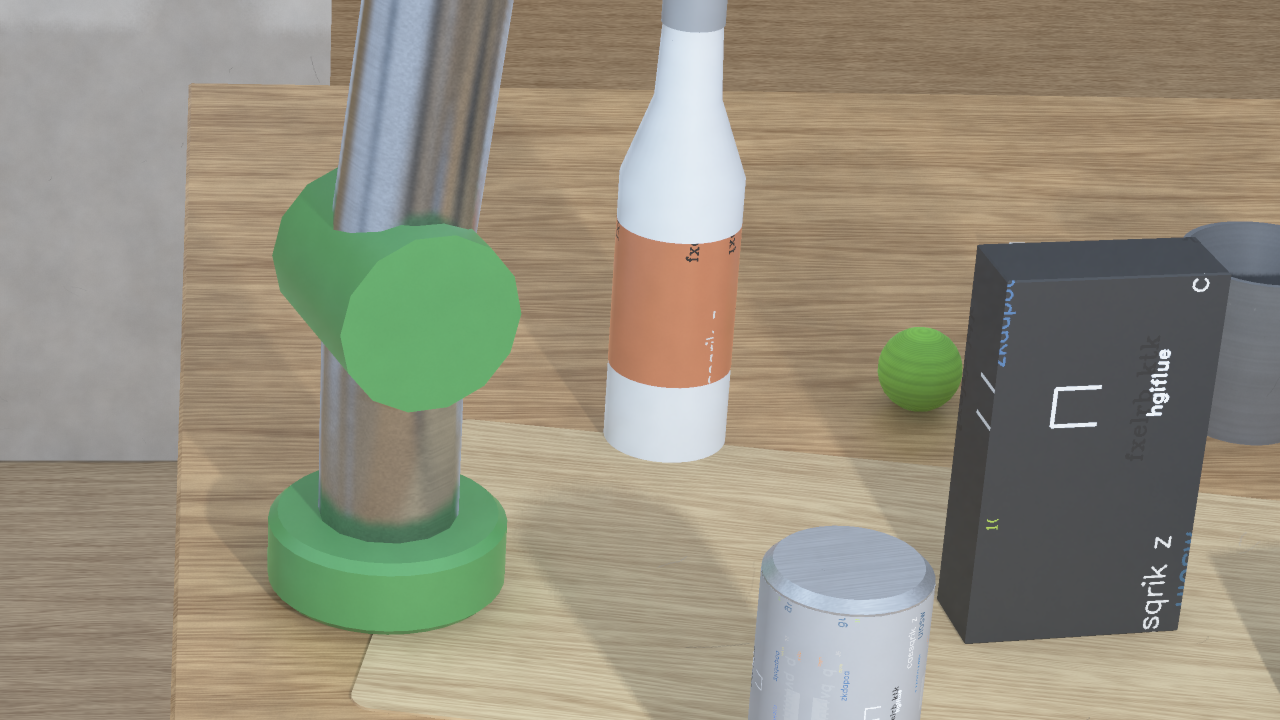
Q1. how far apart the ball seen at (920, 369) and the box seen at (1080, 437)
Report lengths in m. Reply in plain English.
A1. Taking depth into account, the ball seen at (920, 369) and the box seen at (1080, 437) are 0.23 m apart.

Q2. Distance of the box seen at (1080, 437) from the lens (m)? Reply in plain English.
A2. The depth at the box seen at (1080, 437) is 1.34 m.

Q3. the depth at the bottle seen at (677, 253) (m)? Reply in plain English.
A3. Seen from the camera, the bottle seen at (677, 253) lies at a depth of 1.47 m.

